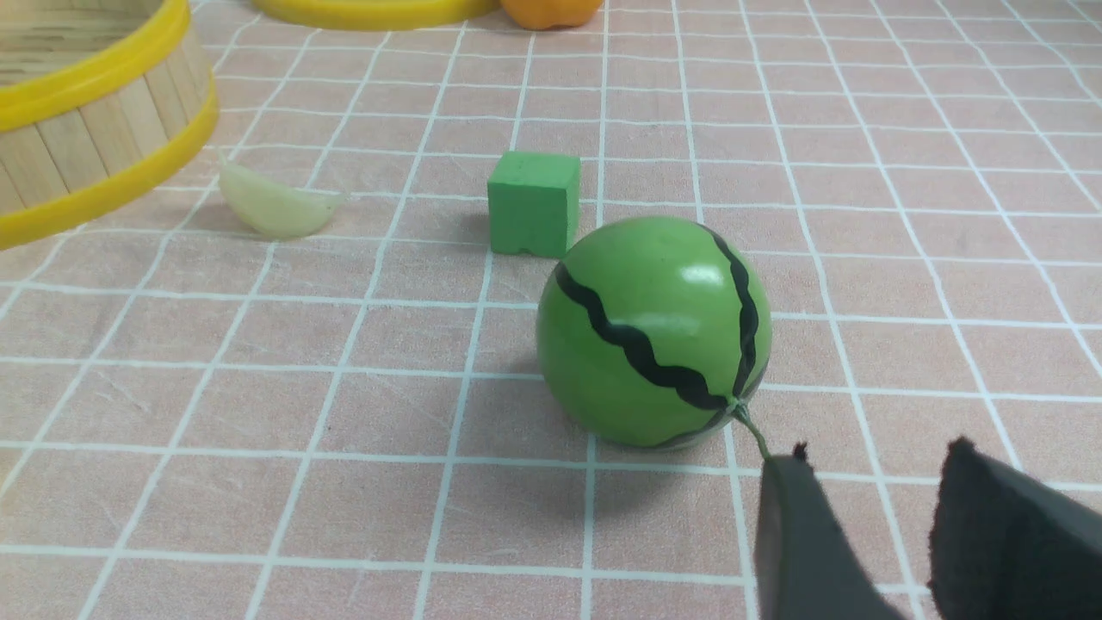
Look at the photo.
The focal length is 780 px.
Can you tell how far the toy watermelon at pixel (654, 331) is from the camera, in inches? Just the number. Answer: 8.9
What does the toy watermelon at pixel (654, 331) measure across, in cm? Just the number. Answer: 7.2
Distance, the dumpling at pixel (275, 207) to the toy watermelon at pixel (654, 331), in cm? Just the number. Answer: 21.0
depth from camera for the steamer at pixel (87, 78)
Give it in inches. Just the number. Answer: 13.4
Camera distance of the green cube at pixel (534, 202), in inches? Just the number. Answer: 13.0
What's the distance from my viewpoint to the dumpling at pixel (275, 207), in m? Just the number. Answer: 0.354
